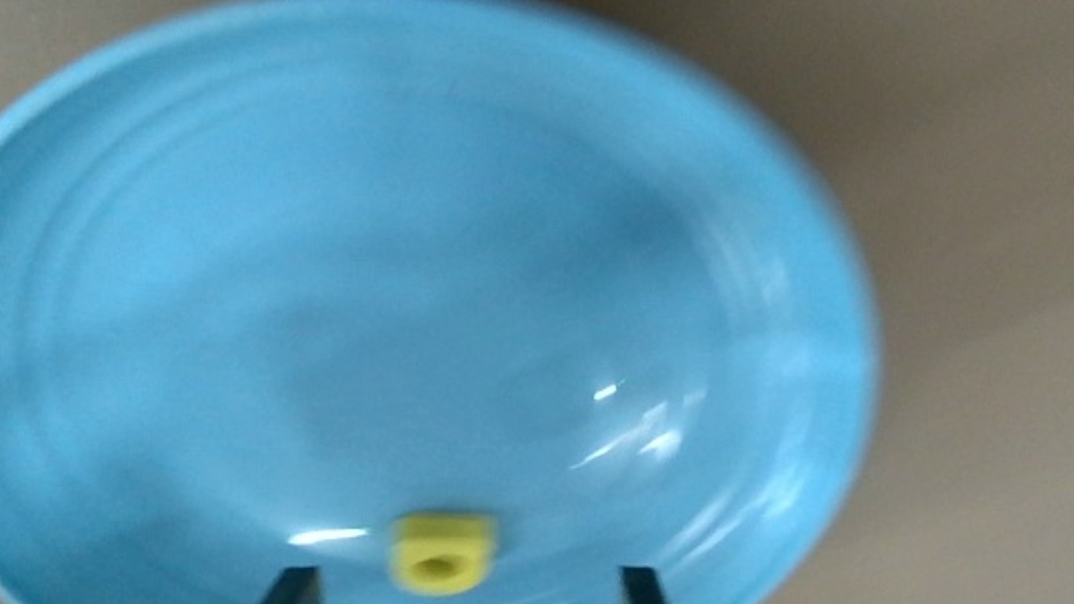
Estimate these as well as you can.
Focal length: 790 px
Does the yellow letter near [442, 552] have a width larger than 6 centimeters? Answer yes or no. No
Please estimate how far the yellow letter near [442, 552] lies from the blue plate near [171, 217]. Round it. Approx. 11 centimeters
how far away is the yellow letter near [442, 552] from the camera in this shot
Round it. Approx. 20 centimeters
